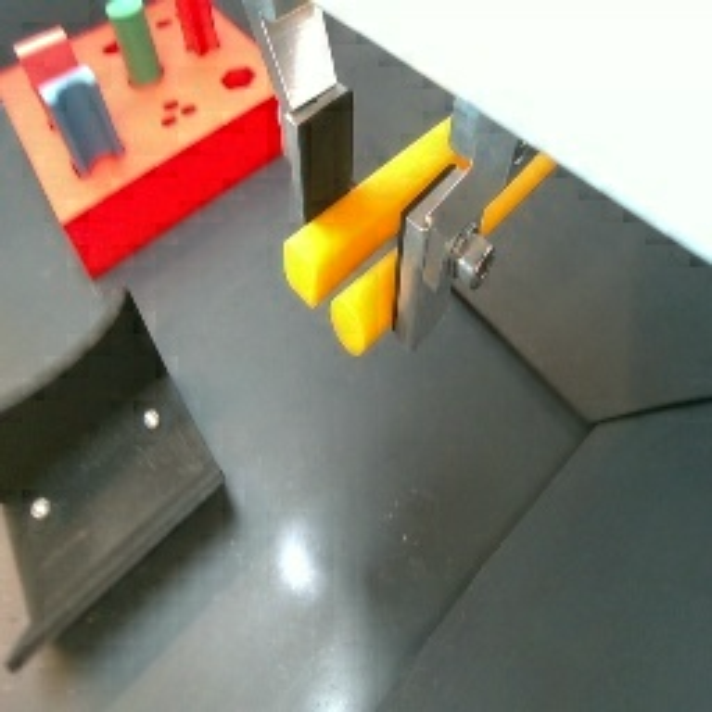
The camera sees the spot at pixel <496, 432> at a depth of 11.6 in.
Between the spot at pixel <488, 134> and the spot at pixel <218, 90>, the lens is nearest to the spot at pixel <488, 134>.
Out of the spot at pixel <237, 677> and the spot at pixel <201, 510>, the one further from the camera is the spot at pixel <201, 510>.
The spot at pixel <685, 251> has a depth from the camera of 9.9 in.
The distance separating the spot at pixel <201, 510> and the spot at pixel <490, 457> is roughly 7.5 in.
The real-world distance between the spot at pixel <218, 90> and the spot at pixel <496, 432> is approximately 13.5 in.
